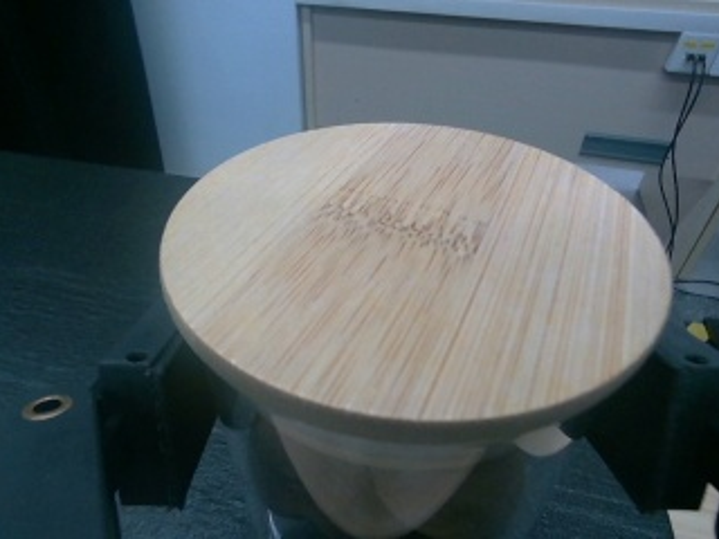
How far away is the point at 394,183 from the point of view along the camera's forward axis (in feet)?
0.307

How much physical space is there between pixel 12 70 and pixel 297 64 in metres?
0.738

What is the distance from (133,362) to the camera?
72mm

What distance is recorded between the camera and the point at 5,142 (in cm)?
135.9

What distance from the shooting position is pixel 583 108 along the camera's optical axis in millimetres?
1290

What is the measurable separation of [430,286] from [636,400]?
0.129 feet

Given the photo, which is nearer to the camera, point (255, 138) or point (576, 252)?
point (576, 252)

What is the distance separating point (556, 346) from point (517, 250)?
19 millimetres

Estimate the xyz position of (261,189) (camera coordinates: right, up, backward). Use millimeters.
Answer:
(-18, 15, -90)

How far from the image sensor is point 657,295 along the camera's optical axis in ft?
0.233

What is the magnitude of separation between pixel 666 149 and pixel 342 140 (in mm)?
1451

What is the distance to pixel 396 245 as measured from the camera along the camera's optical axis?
0.079 meters

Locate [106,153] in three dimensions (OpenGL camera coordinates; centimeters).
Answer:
(-77.5, 35.5, -146.9)

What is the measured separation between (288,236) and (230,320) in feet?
0.064

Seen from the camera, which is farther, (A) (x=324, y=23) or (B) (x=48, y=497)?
(A) (x=324, y=23)

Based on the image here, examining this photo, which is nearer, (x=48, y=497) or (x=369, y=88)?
(x=48, y=497)

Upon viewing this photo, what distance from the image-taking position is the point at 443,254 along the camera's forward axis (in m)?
0.077

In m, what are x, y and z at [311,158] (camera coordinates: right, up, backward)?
(-0.010, 0.024, -0.104)

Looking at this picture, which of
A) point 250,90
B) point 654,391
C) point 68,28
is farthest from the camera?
point 250,90

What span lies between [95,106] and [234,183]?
1551 mm

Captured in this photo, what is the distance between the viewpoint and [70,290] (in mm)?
496

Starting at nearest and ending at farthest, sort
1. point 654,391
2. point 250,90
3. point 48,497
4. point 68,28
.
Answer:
point 48,497 < point 654,391 < point 68,28 < point 250,90

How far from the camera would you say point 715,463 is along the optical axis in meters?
0.073
